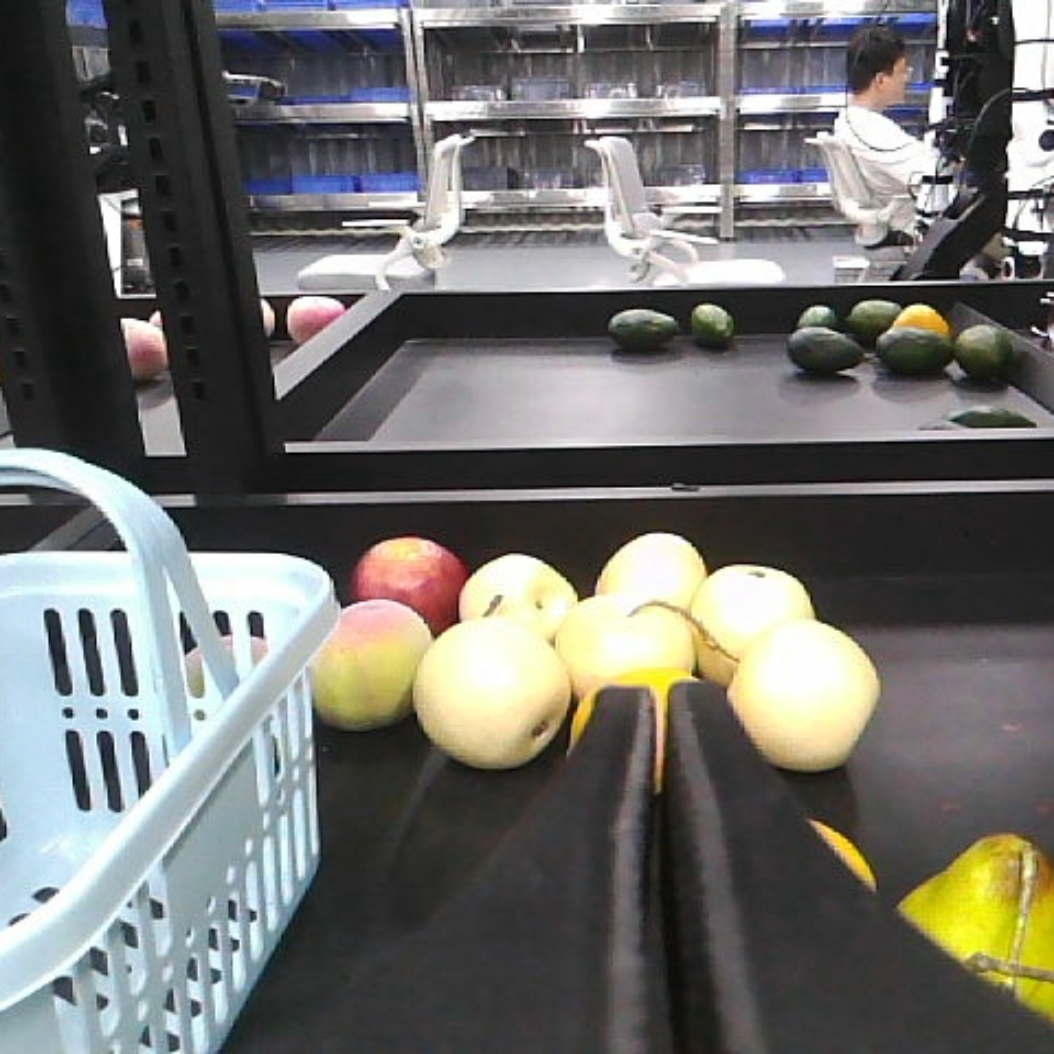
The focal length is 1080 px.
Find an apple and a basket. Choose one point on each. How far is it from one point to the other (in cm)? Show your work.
Apple: pixel (492, 681), depth ≈ 58.2 cm
Basket: pixel (137, 833), depth ≈ 32.6 cm
Offset across the image ≈ 6.7 cm
Depth offset = 58.2 - 32.6 = 25.6 cm
Total distance = √(offset across the image² + depth offset²) = √(6.7² + 25.6²) = 26.5 cm
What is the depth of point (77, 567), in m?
0.516
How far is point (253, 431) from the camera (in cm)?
86.0
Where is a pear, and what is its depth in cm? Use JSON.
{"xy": [995, 905], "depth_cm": 40.0}
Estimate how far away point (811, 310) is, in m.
1.500
